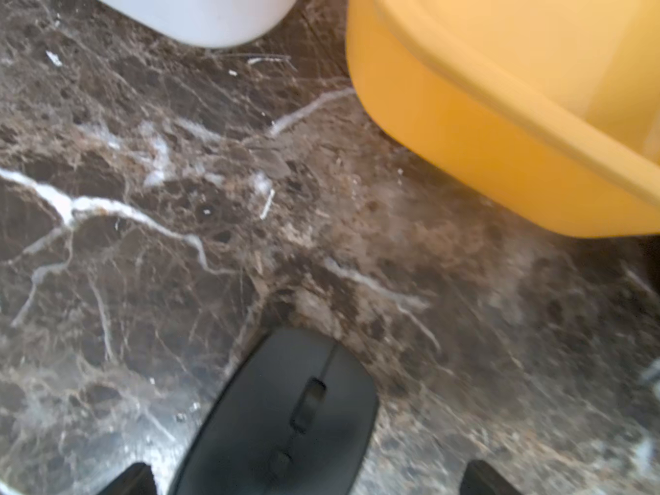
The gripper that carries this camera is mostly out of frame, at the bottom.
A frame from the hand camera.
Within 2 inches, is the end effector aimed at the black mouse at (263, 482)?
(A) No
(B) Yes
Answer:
B
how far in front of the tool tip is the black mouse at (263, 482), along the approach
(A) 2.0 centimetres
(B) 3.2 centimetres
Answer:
A
